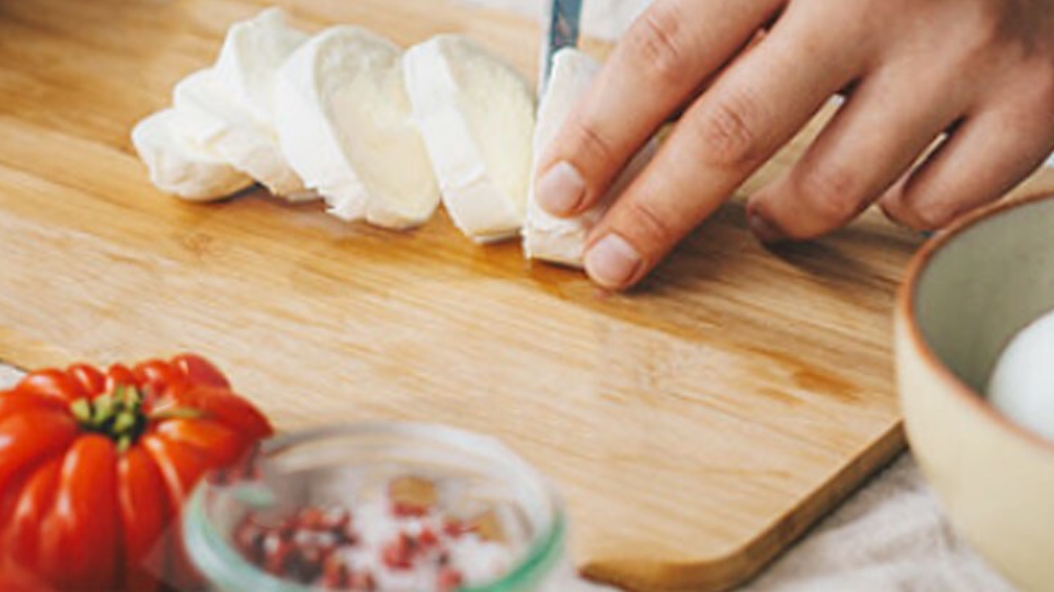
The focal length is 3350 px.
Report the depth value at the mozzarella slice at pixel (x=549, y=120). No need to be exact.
About 877 mm
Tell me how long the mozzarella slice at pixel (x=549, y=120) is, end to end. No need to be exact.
About 56 mm
